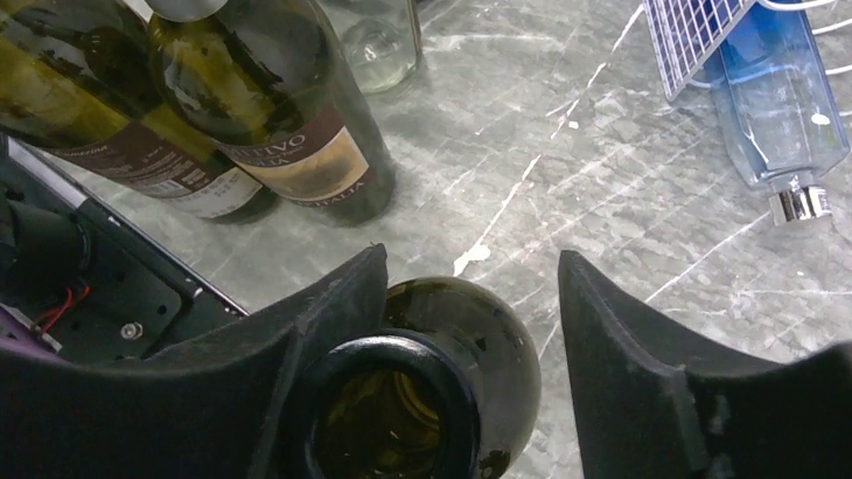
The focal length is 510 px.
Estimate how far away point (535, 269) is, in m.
0.370
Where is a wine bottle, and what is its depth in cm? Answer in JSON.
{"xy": [249, 64], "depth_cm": 18.7}
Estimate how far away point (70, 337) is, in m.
0.341
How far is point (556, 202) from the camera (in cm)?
38.4
